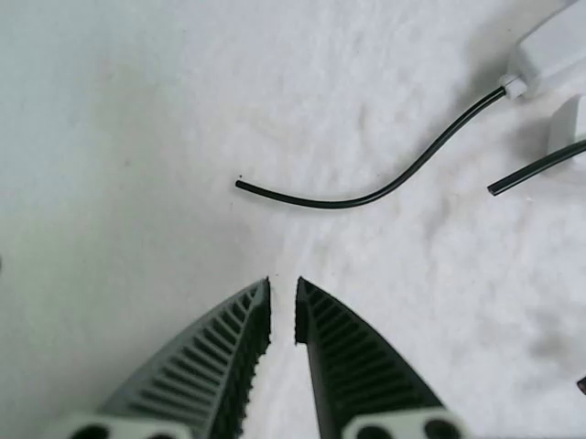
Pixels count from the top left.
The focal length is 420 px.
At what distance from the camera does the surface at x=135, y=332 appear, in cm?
~17 cm.
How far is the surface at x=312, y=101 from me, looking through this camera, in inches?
~7 in.
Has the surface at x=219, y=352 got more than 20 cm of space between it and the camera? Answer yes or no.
No.
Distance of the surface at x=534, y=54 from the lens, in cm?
~14 cm.
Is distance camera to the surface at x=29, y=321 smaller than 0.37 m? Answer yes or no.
Yes.
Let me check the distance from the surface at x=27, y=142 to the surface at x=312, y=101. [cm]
~12 cm.
